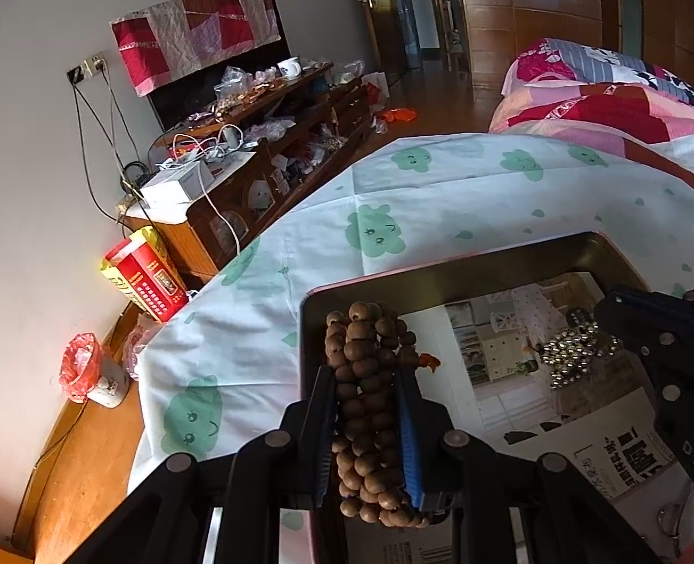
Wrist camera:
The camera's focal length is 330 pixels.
[request] What's the z-distance of pixel column 454, row 92 from the camera?
[reply] Approx. 2546 millimetres
[request] How far away from the viewer does pixel column 637, row 306 sit?
[reply] Approx. 105 millimetres
[request] Find the depth of pixel column 134, row 353.
[reply] Approx. 932 millimetres
